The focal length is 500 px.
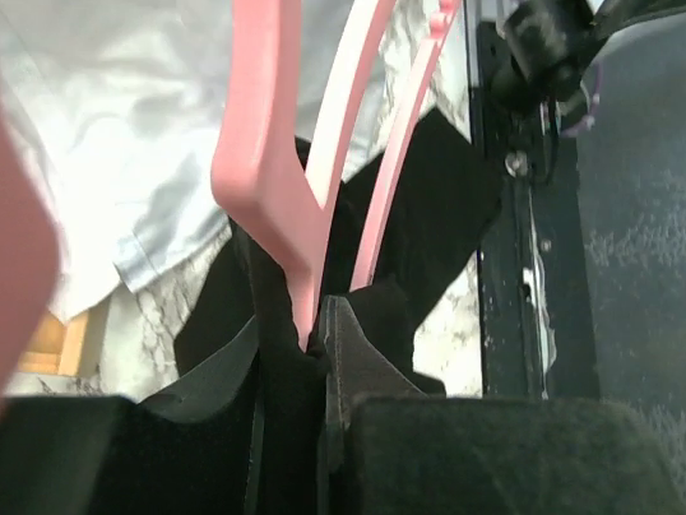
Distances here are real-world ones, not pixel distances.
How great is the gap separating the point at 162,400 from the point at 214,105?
446mm

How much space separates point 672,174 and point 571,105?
0.484ft

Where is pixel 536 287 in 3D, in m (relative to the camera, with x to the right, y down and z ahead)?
(0.207, 0.032, 0.542)

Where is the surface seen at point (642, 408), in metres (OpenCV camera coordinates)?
(0.313, 0.158, 0.532)

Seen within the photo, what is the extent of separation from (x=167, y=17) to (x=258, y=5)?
40.8 centimetres

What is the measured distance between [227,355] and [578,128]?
0.608m

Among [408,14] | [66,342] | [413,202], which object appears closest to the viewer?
[66,342]

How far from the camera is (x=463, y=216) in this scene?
53.5 centimetres

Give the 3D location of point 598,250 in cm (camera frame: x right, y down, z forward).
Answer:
(28.6, -0.8, 56.5)

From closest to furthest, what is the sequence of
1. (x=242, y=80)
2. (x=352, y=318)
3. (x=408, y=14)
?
(x=242, y=80) → (x=352, y=318) → (x=408, y=14)

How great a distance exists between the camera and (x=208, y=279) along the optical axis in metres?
0.481

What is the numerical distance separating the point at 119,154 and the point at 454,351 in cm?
37.2

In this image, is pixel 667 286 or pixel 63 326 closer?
pixel 63 326

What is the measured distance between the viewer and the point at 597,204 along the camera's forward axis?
1.895 feet

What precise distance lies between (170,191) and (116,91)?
10.2cm

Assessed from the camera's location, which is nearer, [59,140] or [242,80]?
[242,80]

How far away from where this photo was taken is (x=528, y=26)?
18.06 inches

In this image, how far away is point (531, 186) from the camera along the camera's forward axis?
1.861 ft

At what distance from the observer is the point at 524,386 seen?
0.517 metres

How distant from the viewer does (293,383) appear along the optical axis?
9.8cm

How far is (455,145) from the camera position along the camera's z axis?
55.0 cm

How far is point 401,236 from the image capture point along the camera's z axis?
0.507 meters

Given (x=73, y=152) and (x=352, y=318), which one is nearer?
(x=352, y=318)
